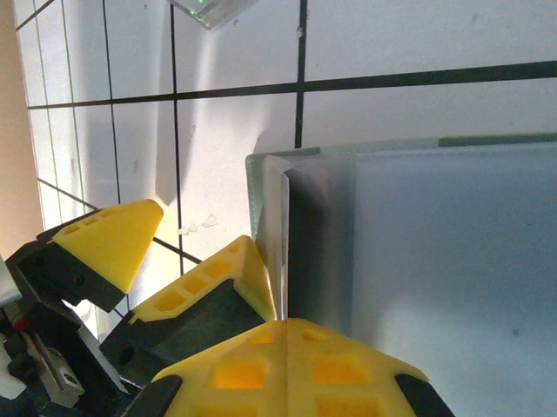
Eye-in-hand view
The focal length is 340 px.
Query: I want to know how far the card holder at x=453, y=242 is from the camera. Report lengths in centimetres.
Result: As far as I can tell, the card holder at x=453, y=242 is 10 cm from the camera.
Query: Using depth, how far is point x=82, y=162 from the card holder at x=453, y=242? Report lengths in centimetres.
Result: A straight line from point x=82, y=162 to the card holder at x=453, y=242 would be 36 cm long.
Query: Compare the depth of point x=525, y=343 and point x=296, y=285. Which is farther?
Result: Between point x=525, y=343 and point x=296, y=285, the one lying at greater depth is point x=296, y=285.
